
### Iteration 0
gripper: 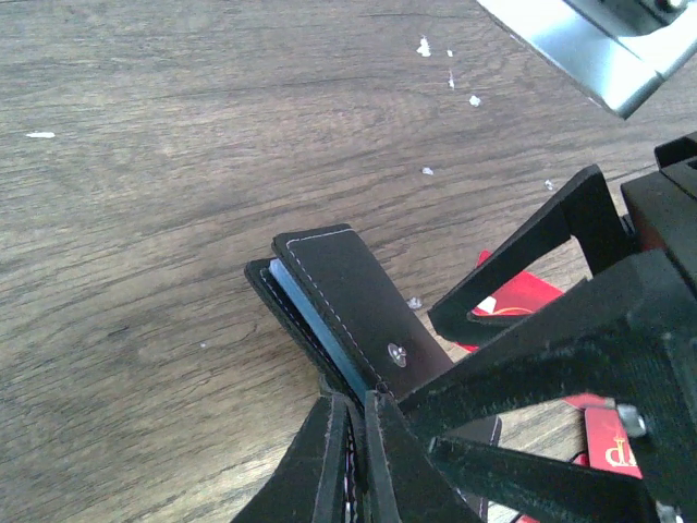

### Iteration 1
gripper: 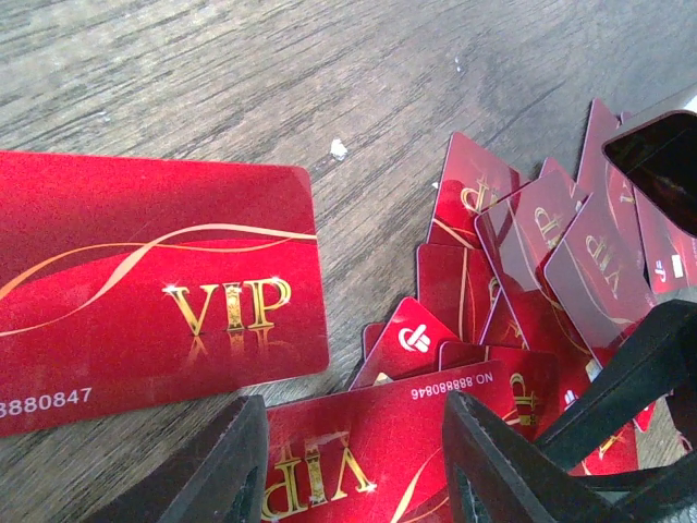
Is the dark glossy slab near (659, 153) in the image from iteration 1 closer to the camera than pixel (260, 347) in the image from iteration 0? yes
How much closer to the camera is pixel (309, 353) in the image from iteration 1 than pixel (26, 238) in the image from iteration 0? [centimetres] 6.4 cm
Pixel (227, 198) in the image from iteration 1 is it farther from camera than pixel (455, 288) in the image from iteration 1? no
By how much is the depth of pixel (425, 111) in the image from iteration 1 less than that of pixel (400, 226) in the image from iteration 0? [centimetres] 7.6 cm
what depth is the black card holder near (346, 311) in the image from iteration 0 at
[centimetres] 13.2 cm
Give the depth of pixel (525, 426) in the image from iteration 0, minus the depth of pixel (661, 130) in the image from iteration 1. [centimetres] 8.7 cm
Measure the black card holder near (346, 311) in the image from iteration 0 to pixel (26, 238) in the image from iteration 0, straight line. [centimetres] 13.9 cm
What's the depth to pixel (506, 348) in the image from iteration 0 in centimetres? 8.3 cm
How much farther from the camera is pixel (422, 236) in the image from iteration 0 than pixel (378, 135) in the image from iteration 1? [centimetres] 8.8 cm
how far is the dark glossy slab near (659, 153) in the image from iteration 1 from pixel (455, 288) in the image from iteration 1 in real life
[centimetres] 6.6 cm
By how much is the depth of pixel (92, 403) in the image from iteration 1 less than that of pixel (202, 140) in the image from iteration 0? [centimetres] 12.0 cm
